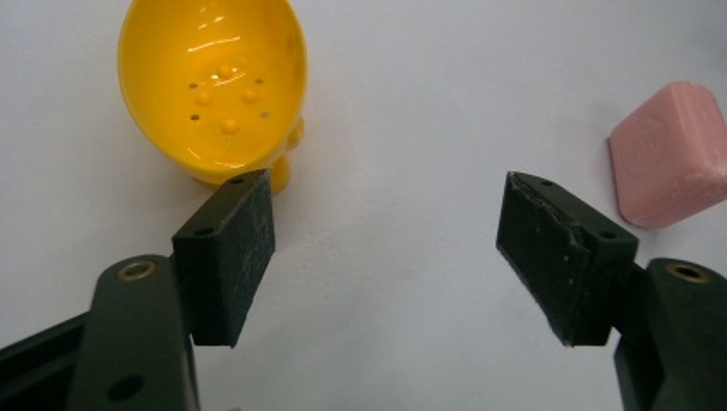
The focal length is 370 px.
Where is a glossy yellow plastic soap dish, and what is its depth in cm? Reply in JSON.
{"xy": [215, 91], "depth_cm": 18.2}
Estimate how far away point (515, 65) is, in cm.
27.9
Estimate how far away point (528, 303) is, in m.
0.183
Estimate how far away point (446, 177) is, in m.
0.213
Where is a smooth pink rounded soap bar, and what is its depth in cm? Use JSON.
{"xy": [674, 154], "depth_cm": 19.5}
